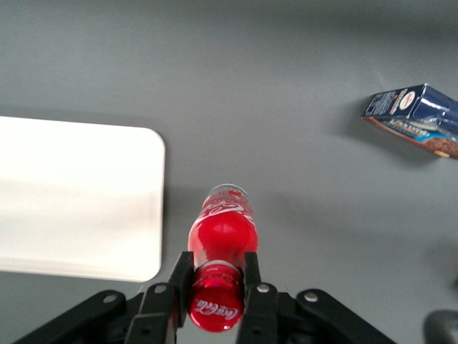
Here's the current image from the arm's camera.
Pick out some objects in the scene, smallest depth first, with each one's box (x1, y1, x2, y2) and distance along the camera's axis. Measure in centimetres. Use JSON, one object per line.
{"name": "blue snack box", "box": [363, 84, 458, 158], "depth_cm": 32.8}
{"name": "white rectangular tray", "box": [0, 117, 165, 282], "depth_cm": 46.5}

